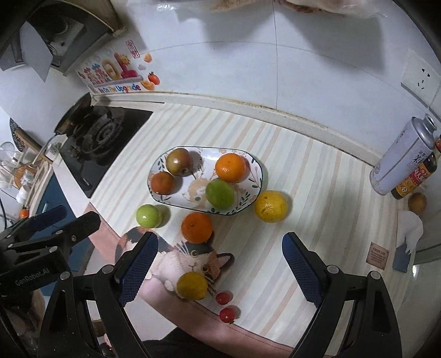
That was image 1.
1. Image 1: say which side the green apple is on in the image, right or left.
Left.
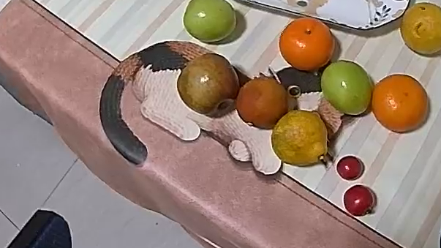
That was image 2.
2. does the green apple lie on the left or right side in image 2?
Right.
